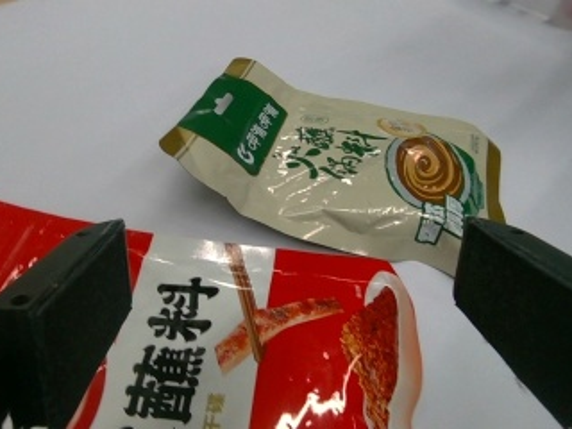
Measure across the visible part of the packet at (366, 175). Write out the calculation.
True size ≈ 17.8 cm
Opposite edges: (180, 121), (503, 215)
Size in pixels = √((503 − 180)² + (215 − 121)²) = 336 px
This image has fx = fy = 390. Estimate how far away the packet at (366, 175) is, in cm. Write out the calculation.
Distance = focal length × true size / size in pixels = 390 × 17.8 / 336 = 20.7 cm
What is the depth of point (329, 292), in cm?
16.1
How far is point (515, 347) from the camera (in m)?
0.08
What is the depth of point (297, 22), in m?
0.34
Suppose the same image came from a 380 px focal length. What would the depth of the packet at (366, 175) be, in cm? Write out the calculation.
Distance = focal length × true size / size in pixels = 380 × 17.8 / 336 = 20.1 cm
